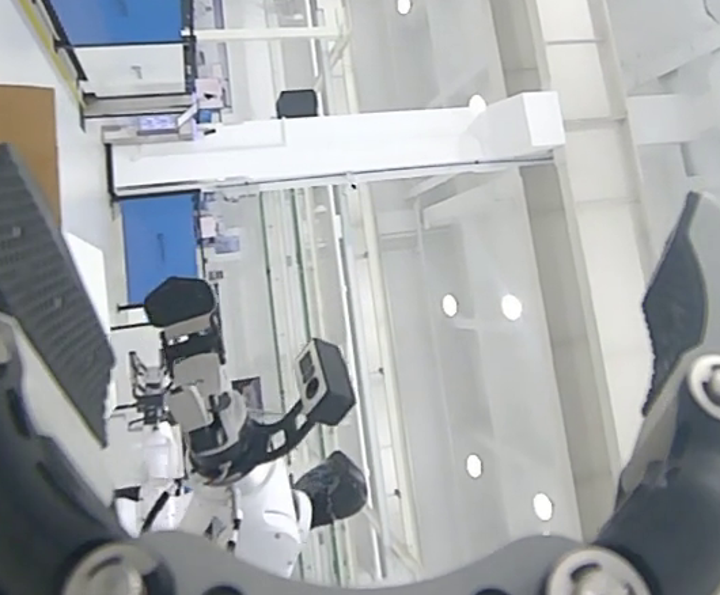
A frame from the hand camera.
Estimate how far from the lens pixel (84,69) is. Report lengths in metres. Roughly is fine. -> Approx. 4.9 metres.
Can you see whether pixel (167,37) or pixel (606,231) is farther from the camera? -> Pixel (606,231).
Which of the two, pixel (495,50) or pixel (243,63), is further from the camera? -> Pixel (243,63).
